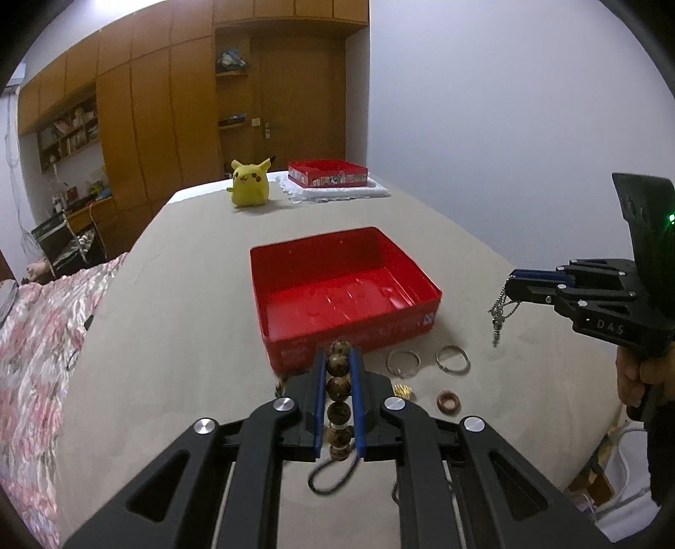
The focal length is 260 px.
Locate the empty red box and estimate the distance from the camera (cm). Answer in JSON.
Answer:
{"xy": [337, 292], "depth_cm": 45.0}

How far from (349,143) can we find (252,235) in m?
2.428

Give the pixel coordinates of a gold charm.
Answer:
(401,391)

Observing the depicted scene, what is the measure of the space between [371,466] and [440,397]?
0.118 meters

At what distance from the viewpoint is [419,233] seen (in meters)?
0.639

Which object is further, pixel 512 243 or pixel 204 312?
pixel 512 243

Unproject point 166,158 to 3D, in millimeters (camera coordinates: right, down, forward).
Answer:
(-1424, -1065, 1611)

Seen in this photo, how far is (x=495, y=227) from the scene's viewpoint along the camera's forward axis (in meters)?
1.117

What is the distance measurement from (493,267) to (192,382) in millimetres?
629

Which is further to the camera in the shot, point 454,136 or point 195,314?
point 454,136

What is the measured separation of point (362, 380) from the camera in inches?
3.52

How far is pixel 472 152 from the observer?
1.089m

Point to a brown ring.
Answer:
(448, 401)

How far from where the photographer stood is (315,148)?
2579 mm

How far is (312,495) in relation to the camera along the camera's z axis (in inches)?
7.72

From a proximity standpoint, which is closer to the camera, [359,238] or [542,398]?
[542,398]

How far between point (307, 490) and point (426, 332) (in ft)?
0.901

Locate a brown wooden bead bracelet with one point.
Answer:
[338, 382]

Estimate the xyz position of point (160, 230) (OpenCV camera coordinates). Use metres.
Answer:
(-0.578, -0.186, 0.690)

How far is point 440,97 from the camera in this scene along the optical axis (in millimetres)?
1136

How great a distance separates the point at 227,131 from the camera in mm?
1882
